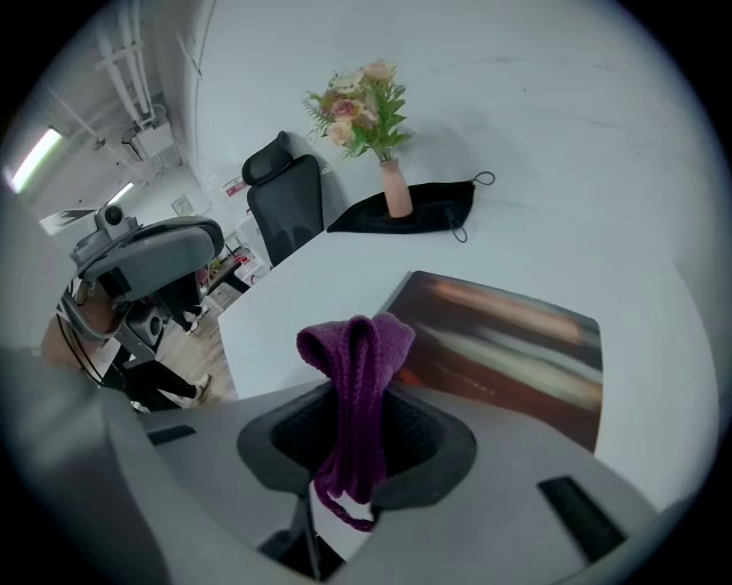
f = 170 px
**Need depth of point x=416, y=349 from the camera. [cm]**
Relative to the camera, point x=416, y=349 sits at a depth of 15.8 cm.

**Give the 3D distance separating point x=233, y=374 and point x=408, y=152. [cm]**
A straight line from point x=233, y=374 to point x=408, y=152 would be 60.1 cm long.

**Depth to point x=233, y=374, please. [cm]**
In camera coordinates, point x=233, y=374 has a depth of 20.2 cm.

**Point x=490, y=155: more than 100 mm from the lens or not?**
yep

